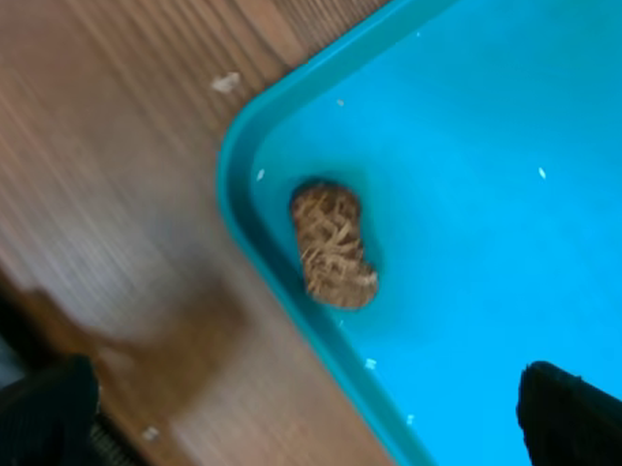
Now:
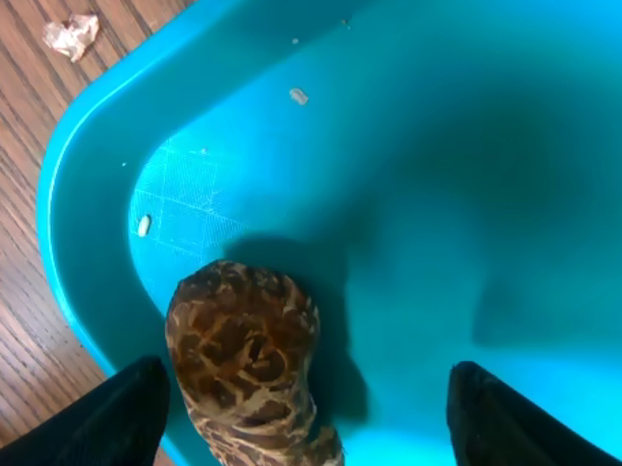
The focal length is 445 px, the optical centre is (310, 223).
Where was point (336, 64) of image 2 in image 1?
[357, 88]
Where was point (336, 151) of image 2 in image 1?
[360, 127]
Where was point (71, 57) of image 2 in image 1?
[223, 92]
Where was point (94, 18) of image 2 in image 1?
[236, 73]
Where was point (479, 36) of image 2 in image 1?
[415, 73]
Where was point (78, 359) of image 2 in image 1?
[207, 275]
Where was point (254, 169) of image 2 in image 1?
[320, 140]
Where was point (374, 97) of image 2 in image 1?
[375, 101]
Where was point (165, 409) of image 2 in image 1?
on the gripper
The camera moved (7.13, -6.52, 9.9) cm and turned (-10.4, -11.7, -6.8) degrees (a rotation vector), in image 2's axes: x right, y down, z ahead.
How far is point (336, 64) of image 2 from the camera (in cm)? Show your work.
In image 1: (357, 88)
Lens distortion: small
Corrected for the turn = (357, 88) rotated by (10.4, 11.7, 6.8) degrees = (483, -3)
Shift in x = 483 - 336 = 147 px
Pixels from centre = 483 - 310 = 173 px
Depth = (focal length * move right - pixels from centre * move ahead) / shift = (445 * 7.13 - 173 * 9.9) / 147 = (3172.85 - 1712.7) / 147 = 1460.15 / 147 = 9.9 cm
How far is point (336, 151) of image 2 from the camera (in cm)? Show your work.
In image 1: (360, 127)
Lens distortion: small
Corrected for the turn = (360, 127) rotated by (10.4, 11.7, 6.8) degrees = (479, 44)
Shift in x = 479 - 336 = 143 px
Pixels from centre = 479 - 310 = 169 px
Depth = (focal length * move right - pixels from centre * move ahead) / shift = (445 * 7.13 - 169 * 9.9) / 143 = (3172.85 - 1673.1) / 143 = 1499.75 / 143 = 10.5 cm
